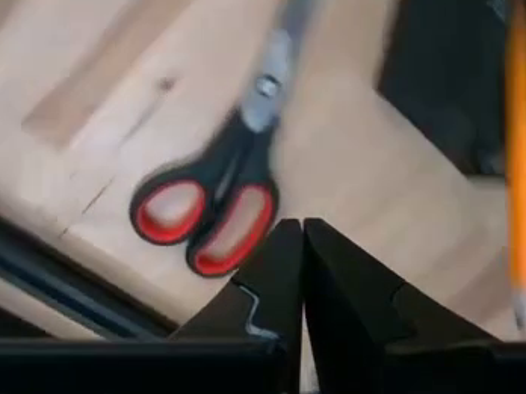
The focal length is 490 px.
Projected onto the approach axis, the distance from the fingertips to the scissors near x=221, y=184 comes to 0.143 m.
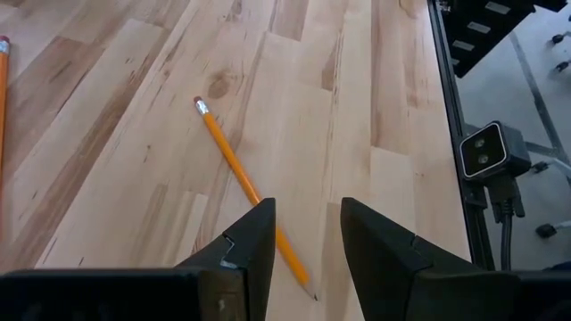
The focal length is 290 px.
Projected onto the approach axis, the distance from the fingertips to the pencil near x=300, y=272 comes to 0.074 m.
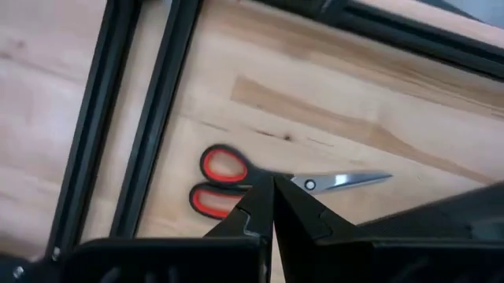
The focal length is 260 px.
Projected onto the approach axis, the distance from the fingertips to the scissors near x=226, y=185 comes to 0.121 m.
